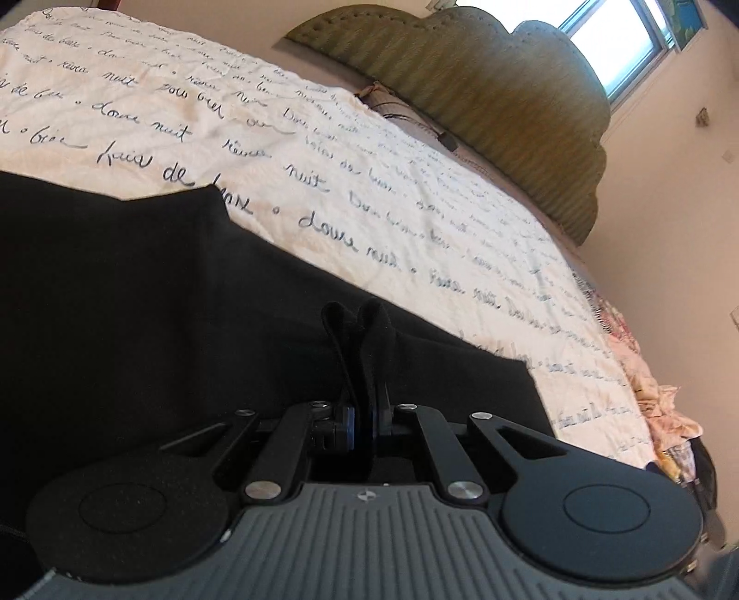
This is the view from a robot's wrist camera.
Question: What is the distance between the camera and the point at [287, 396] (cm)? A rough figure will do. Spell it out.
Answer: Fifteen centimetres.

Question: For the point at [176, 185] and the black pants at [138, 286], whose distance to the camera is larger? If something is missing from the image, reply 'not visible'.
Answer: The point at [176, 185].

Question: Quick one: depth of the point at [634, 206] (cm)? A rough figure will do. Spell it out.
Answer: One hundred seventy-five centimetres.

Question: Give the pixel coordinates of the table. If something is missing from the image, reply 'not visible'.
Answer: not visible

